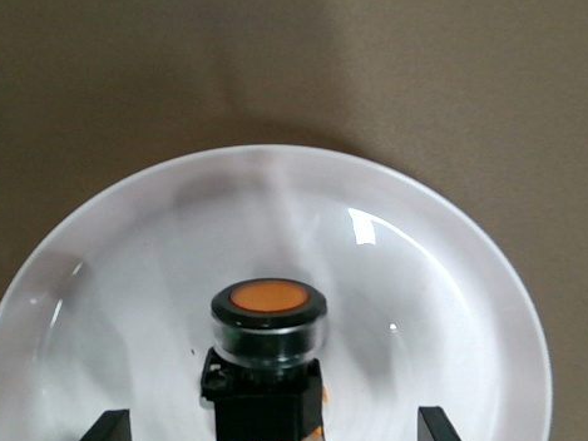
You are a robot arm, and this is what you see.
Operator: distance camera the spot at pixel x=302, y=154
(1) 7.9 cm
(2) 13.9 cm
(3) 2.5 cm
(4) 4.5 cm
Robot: 2
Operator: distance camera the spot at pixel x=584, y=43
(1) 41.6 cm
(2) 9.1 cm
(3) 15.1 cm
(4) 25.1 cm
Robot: 3
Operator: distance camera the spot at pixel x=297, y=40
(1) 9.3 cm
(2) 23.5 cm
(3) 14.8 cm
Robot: 3
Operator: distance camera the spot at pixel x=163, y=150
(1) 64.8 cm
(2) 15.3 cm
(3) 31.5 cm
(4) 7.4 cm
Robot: 2
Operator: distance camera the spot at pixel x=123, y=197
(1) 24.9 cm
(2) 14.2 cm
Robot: 2
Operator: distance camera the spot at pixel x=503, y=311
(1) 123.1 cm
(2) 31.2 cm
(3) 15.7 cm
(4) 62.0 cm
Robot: 3
